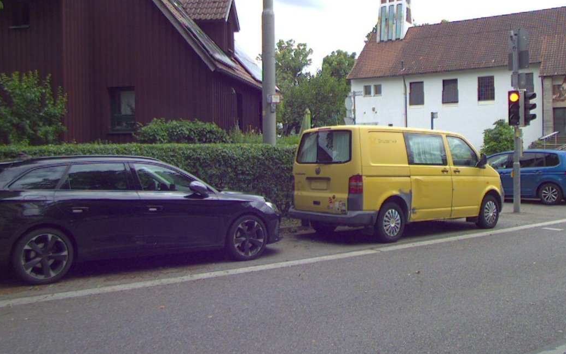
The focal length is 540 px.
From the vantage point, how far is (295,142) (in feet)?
32.9

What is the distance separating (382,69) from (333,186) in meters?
46.9

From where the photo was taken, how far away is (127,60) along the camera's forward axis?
16251mm

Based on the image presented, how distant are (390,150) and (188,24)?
872 centimetres

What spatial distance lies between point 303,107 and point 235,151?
9.55 m

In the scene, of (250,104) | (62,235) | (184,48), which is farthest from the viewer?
(250,104)

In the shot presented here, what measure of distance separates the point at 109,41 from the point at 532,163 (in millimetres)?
13404

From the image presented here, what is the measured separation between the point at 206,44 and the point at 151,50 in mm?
3295

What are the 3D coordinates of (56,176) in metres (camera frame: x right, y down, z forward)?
(-2.72, -0.01, 6.45)

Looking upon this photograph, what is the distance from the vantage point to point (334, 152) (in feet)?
30.3

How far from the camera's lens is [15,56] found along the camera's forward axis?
1538 cm

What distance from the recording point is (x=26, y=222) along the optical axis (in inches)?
241

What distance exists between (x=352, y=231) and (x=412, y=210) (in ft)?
3.75

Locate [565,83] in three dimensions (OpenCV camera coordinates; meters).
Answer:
(23.36, -7.44, 44.42)

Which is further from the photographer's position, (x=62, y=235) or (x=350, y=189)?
(x=350, y=189)

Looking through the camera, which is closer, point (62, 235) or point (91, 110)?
point (62, 235)

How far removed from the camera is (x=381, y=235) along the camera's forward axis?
30.3 feet

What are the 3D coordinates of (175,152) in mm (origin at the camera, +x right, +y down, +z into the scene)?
(-1960, -437, 9769)

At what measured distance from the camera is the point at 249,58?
80.7 ft

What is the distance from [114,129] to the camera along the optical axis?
16.5 metres

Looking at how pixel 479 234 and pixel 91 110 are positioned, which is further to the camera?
pixel 91 110

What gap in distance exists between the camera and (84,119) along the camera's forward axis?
54.0ft

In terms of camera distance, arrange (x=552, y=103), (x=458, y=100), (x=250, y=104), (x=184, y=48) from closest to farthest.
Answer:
1. (x=184, y=48)
2. (x=250, y=104)
3. (x=552, y=103)
4. (x=458, y=100)
